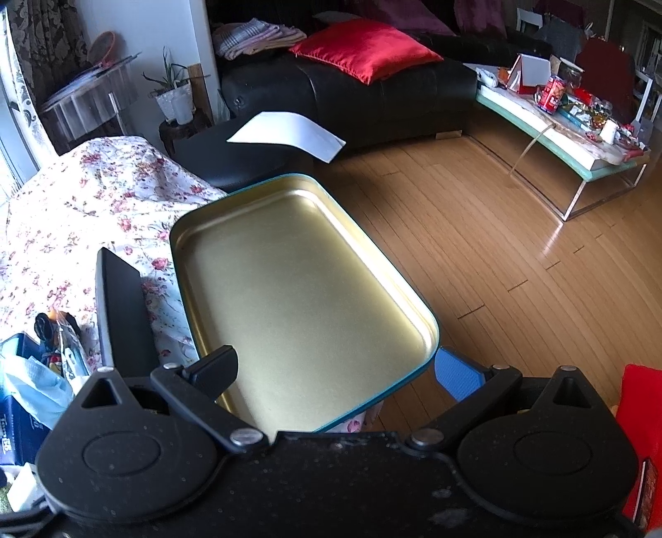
the red cushion at pixel (364, 46) depth estimate (cm): 83.0
the black sofa at pixel (372, 95) depth estimate (cm): 87.9
the spot at (460, 30) depth estimate (cm): 172.0
the spot at (232, 131) depth estimate (cm): 70.3
the spot at (140, 123) depth estimate (cm): 86.2
the spot at (151, 437) depth estimate (cm): 4.8
camera range to the spot at (351, 312) (cm): 29.9
far object the spot at (506, 308) vs the spot at (231, 237): spot at (506, 308)
